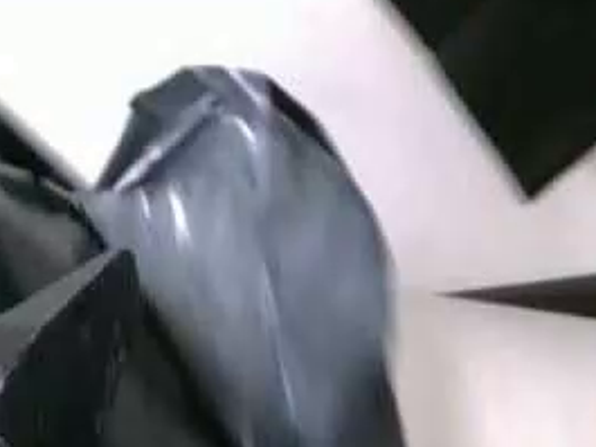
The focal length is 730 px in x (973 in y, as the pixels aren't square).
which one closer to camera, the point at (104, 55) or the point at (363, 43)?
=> the point at (363, 43)
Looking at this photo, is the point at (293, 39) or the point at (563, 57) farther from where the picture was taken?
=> the point at (293, 39)
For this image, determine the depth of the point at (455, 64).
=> 439 mm
